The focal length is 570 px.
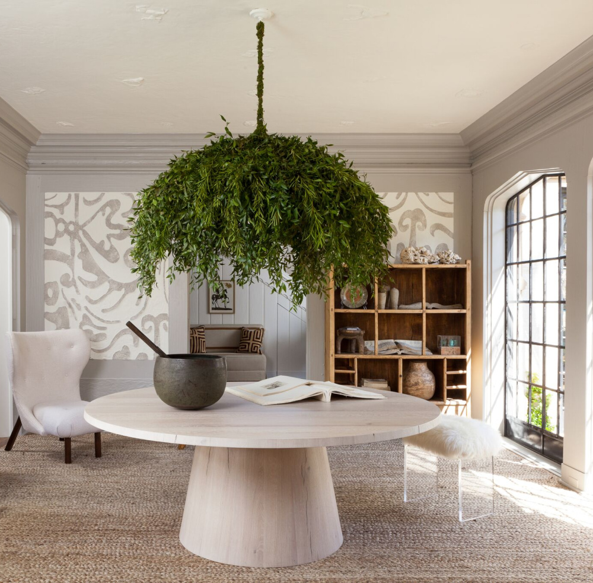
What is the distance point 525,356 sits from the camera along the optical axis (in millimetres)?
4359

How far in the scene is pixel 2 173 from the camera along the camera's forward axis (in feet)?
14.6

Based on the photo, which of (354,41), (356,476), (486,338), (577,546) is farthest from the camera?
(486,338)

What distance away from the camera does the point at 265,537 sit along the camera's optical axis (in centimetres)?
224

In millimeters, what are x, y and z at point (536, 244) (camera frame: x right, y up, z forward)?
(1769, 345, 4215)

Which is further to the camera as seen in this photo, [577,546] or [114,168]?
[114,168]

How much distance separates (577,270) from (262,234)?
7.82 feet

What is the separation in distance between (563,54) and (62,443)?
4.25 meters

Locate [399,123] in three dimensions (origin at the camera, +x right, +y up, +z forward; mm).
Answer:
(806, 1311, 4461)

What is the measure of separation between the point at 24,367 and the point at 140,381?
3.55 ft

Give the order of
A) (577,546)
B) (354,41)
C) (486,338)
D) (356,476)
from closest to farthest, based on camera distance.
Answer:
(577,546) → (354,41) → (356,476) → (486,338)

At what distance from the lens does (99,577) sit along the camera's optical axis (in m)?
2.22

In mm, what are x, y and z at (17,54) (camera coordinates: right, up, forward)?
(-1540, 1306, 3162)

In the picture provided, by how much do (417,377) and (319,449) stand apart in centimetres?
241

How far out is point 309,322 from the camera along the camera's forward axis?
498 centimetres

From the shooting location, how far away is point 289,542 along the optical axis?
88.9 inches

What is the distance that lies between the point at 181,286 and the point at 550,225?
2.98 meters

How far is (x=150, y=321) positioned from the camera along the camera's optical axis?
196 inches

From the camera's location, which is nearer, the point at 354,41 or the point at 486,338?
the point at 354,41

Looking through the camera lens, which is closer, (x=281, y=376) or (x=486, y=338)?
(x=281, y=376)

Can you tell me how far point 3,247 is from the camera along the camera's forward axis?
4703 mm

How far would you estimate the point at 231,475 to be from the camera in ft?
7.41

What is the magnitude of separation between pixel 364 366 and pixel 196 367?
3.01 metres
